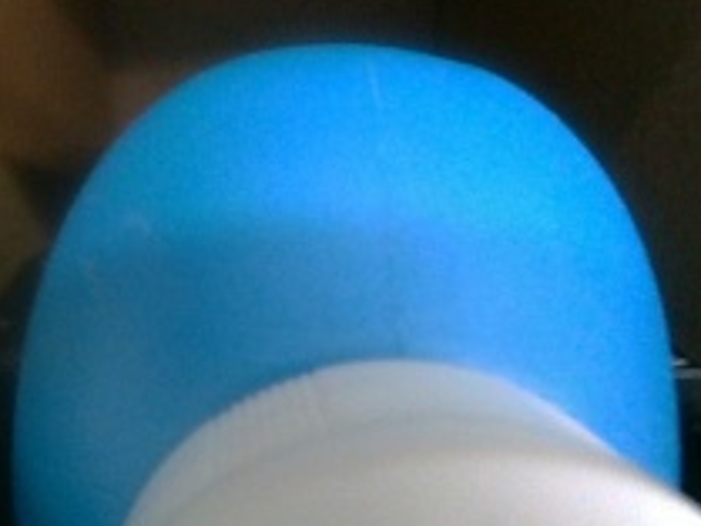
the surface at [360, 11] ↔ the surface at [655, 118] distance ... 110 millimeters.
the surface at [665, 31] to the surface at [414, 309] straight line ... 64 millimeters.
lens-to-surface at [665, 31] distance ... 114 millimeters.
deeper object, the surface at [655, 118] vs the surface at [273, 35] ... The surface at [273, 35].
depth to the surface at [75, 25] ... 156 millimeters.
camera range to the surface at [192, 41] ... 199 millimeters.
